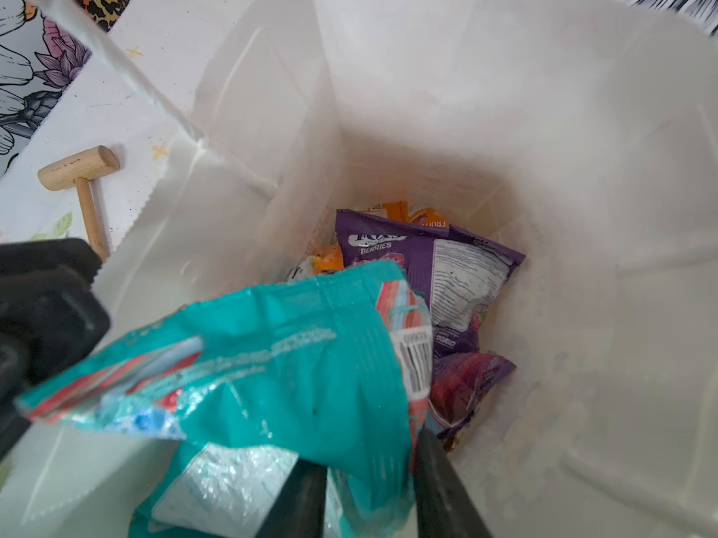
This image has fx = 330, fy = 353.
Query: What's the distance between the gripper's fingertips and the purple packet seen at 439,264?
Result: About 13.4 cm.
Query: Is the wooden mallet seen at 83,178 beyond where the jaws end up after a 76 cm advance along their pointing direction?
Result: No.
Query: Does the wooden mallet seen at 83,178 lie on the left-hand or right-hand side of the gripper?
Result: Left.
